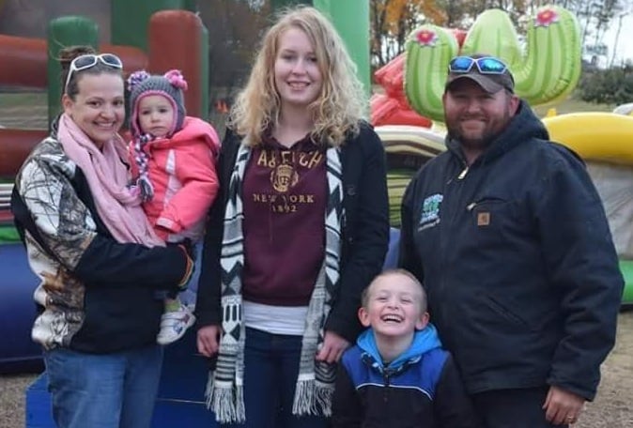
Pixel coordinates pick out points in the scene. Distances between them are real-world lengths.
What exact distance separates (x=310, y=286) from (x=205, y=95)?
14.2 feet

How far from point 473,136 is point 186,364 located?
3.96 feet

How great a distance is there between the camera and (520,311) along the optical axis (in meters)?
2.29

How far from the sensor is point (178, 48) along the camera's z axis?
20.1 ft

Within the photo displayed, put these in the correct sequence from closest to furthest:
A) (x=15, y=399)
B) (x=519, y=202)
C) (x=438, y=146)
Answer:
(x=519, y=202) → (x=15, y=399) → (x=438, y=146)

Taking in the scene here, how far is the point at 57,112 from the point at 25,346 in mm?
1565

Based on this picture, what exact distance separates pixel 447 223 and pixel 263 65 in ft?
2.16

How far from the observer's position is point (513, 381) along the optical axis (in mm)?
2281

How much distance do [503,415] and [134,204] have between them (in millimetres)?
1086

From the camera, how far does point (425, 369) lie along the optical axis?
2.37 m

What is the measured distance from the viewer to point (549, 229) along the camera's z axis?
225cm

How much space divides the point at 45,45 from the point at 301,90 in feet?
14.5

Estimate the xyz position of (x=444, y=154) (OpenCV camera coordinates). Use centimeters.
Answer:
(34, -16, 256)

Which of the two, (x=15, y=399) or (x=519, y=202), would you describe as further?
(x=15, y=399)

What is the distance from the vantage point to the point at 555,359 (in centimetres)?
224

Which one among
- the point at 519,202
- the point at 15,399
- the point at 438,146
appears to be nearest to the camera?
the point at 519,202

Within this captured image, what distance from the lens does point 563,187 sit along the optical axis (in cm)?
225

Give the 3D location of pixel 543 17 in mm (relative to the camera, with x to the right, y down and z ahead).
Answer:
(1881, -1632, 7930)

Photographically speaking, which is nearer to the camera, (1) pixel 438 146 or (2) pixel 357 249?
(2) pixel 357 249

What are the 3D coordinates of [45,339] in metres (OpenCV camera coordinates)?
(-0.69, 0.32, 2.45)

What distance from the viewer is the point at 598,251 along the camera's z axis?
2.22 metres

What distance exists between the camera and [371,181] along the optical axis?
2545mm

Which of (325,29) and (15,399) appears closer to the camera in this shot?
(325,29)
